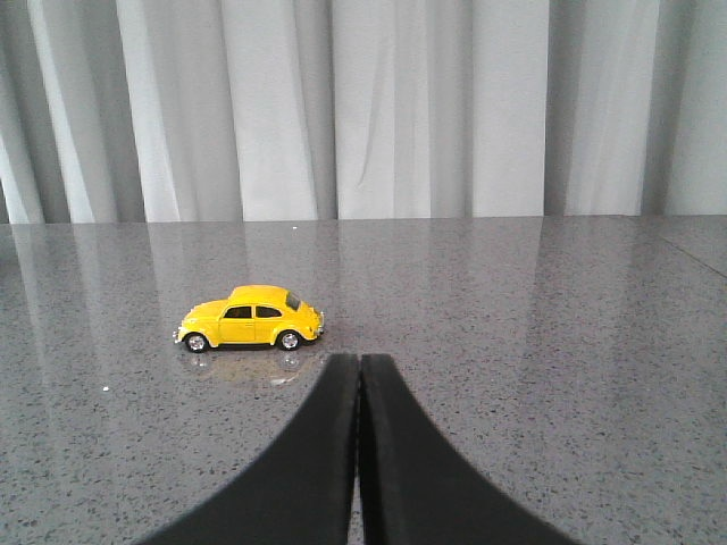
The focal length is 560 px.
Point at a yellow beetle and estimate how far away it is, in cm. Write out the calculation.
Pixel: (258, 315)
Endpoints: (184, 319), (324, 317)
Apparent span = √((324 − 184)² + (319 − 317)²) = 140 px
Actual span ≈ 10.5 cm
Distance = focal length × actual span / apparent span = 560 × 10.5 / 140 = 42.0 cm
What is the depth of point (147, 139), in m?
0.721
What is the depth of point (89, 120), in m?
0.718
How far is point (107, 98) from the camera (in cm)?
71.9
